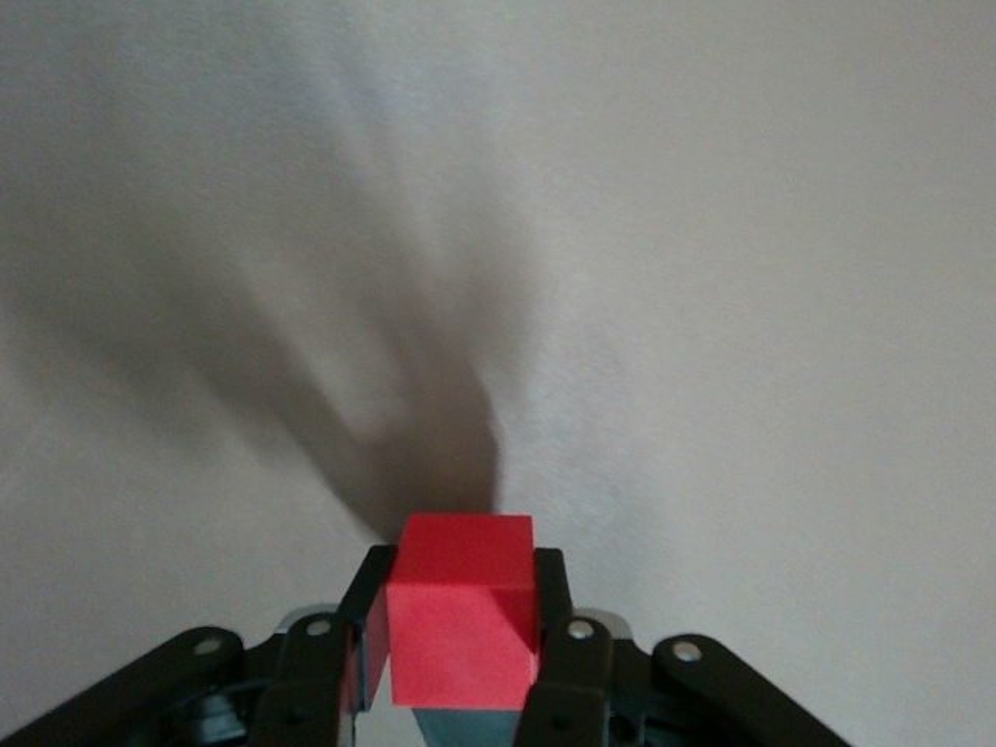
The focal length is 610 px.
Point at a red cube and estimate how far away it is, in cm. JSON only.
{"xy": [461, 612], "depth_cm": 14.1}
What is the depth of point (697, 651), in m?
0.107
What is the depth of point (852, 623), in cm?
23.3
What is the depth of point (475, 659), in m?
0.143
